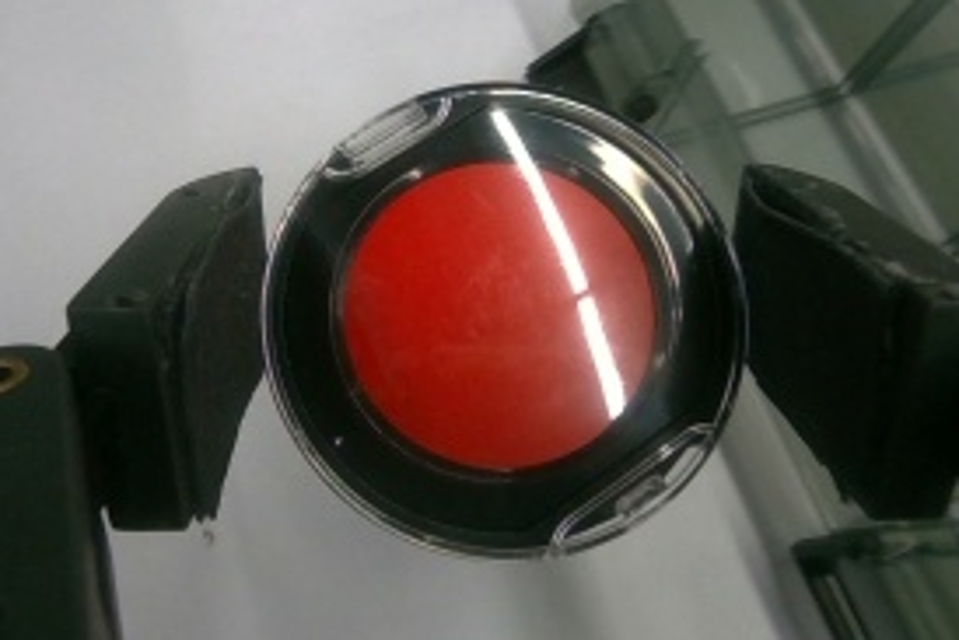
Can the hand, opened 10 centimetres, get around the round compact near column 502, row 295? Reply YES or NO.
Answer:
YES.
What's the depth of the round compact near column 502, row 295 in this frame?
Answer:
85 millimetres.
